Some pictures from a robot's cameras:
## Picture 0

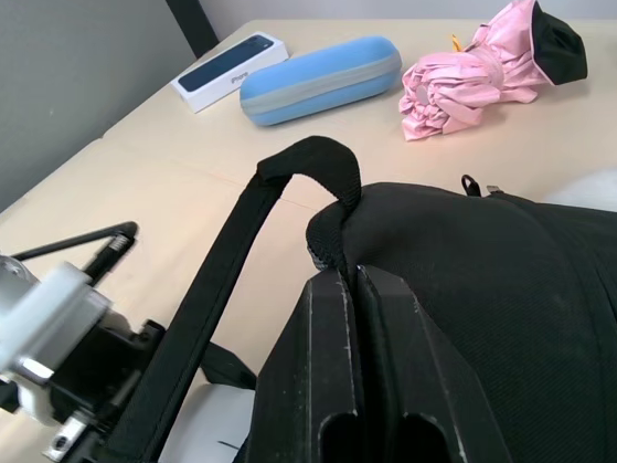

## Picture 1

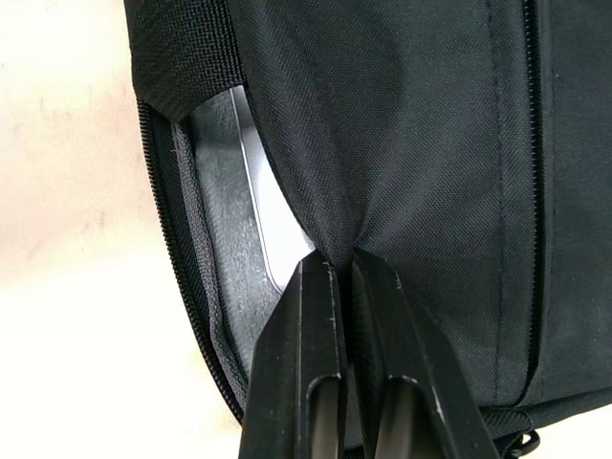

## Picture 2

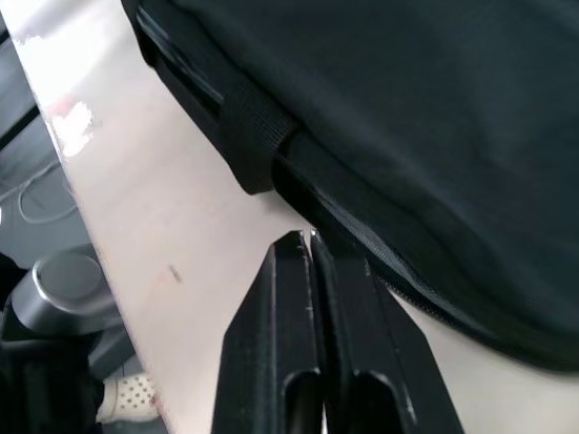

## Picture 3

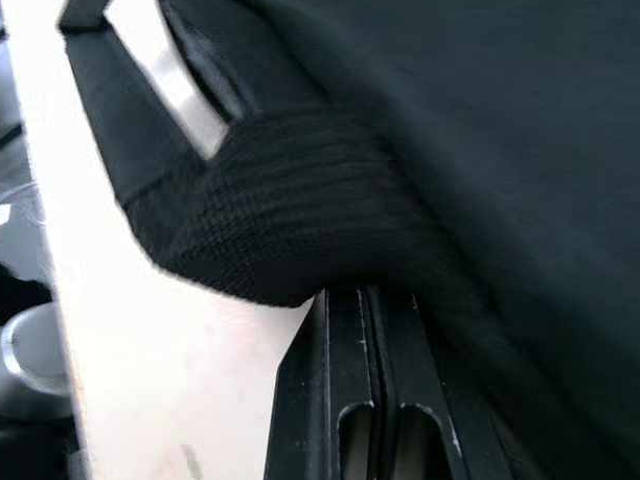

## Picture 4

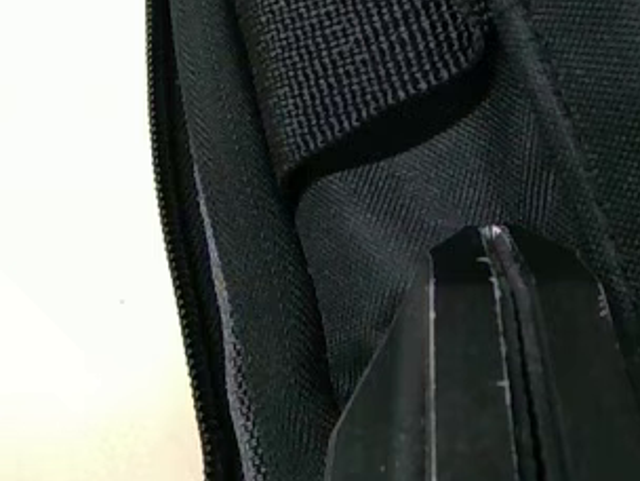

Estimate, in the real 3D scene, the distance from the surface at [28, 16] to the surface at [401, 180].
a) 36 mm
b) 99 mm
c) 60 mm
b
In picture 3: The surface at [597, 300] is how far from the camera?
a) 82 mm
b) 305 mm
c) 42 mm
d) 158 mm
a
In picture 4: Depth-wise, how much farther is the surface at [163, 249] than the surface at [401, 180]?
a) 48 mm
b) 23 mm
b
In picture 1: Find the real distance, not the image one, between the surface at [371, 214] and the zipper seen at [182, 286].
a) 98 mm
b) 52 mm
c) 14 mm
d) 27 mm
b
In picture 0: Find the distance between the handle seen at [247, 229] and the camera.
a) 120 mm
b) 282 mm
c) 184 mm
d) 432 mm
a
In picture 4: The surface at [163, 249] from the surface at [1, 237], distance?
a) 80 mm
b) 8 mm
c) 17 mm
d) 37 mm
d
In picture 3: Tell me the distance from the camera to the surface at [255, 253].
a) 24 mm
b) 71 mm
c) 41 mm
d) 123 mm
b
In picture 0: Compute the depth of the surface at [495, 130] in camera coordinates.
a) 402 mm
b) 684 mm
a
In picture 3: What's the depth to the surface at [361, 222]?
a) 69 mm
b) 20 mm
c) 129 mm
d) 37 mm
a
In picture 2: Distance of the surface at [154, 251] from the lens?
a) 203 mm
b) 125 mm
a
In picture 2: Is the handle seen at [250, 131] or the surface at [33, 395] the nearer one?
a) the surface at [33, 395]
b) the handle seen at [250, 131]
b
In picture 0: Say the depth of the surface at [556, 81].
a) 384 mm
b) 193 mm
a
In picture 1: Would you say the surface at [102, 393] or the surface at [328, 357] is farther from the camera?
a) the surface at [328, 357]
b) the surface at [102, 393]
b
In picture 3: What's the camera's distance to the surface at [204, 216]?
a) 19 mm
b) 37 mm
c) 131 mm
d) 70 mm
d
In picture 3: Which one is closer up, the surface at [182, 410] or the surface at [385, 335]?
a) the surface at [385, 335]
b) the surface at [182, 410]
a
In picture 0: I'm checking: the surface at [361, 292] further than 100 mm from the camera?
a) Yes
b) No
b
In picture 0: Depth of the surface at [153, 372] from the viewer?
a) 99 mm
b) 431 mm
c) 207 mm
a
